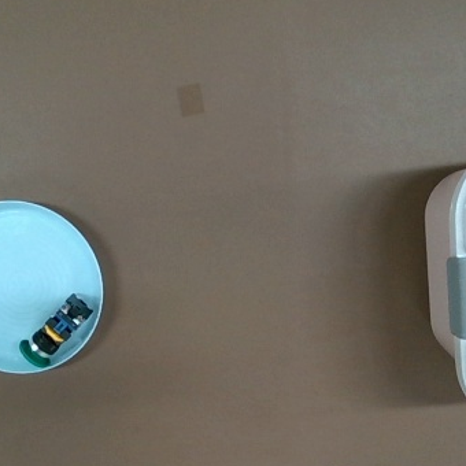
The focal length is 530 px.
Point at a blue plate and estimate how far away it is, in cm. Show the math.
Pixel: (7, 262)
Edge pixels: (16, 202), (16, 373)
Size in pixels = 373 − 202 = 171 px
Actual size ≈ 18.3 cm
Depth = focal length × actual size ÷ size in pixels = 530 × 18.3 ÷ 171 = 56.7 cm
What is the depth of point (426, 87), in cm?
52.7
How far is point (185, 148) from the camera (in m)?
0.544
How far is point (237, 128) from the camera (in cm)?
53.9
